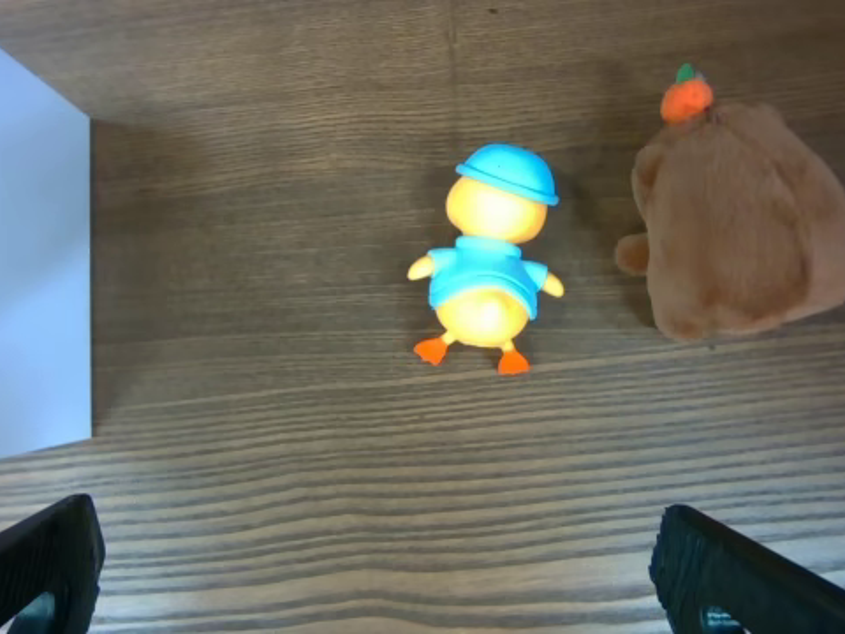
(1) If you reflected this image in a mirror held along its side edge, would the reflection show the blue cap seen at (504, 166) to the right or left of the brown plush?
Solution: Right.
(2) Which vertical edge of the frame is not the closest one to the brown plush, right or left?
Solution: Left.
